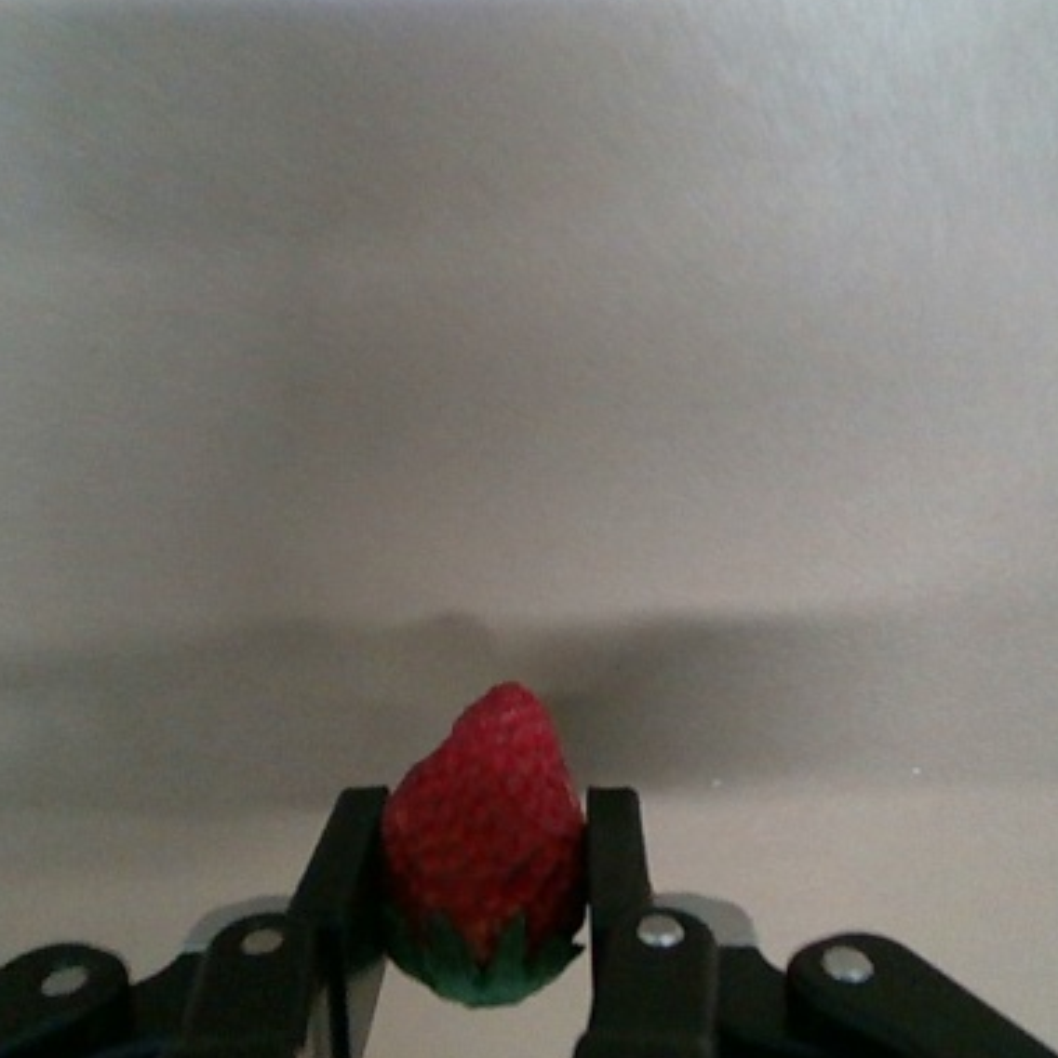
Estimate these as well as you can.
the strawberry overall length:
0.039 meters.
the strawberry physical width:
0.026 meters.
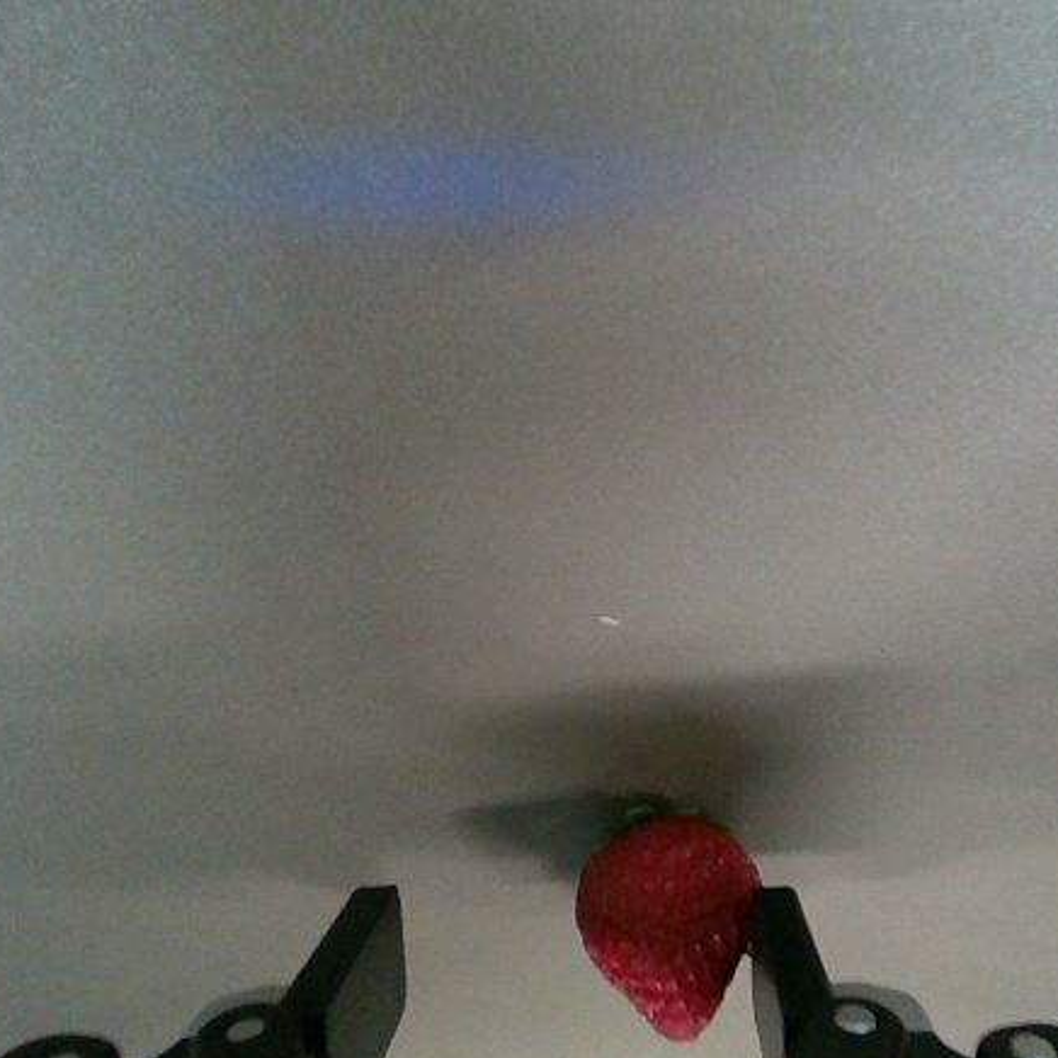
the small red strawberry physical width:
0.031 meters.
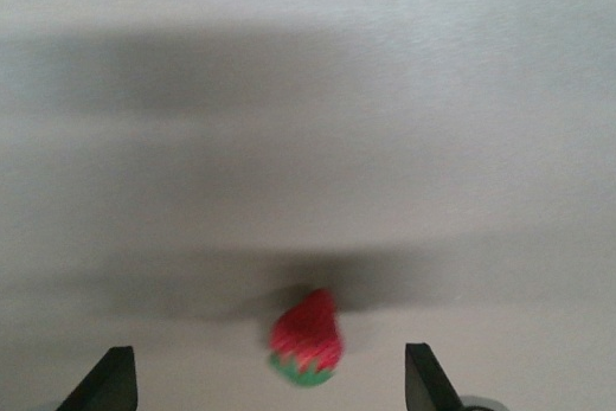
the green-capped strawberry physical width:
0.029 meters.
